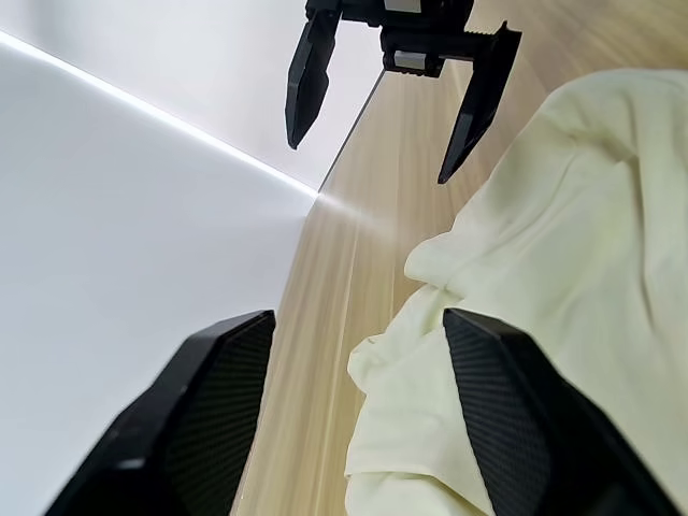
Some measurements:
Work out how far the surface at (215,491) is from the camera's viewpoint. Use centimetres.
around 6.6 centimetres
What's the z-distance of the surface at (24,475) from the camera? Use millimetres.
around 445 millimetres
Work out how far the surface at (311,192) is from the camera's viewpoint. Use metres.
around 1.015 metres
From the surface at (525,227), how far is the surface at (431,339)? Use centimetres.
around 10.0 centimetres
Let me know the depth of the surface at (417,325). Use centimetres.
around 25.6 centimetres
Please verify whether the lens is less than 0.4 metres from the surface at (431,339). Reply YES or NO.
YES
